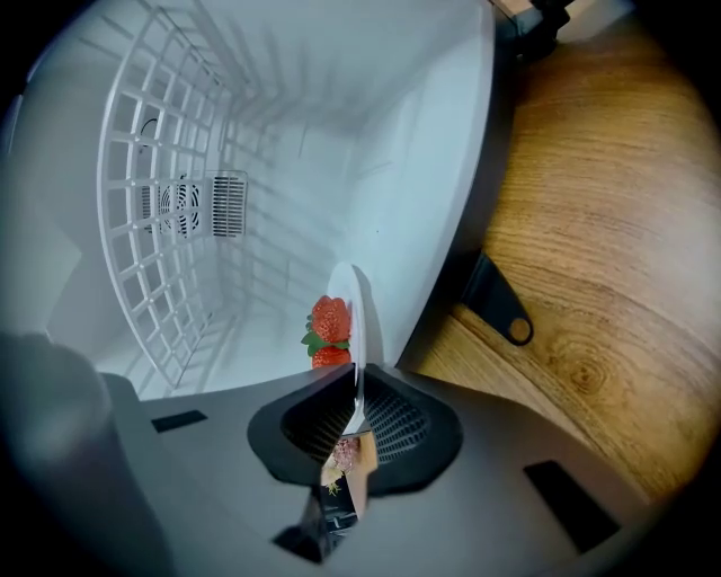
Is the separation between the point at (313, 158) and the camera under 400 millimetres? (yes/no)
Yes
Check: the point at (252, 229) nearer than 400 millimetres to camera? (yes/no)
Yes
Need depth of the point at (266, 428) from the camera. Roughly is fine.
Around 42 millimetres
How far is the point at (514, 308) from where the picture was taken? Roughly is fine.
Around 65 millimetres
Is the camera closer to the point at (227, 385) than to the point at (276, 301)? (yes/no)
Yes
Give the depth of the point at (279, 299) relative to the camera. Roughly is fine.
Around 282 millimetres
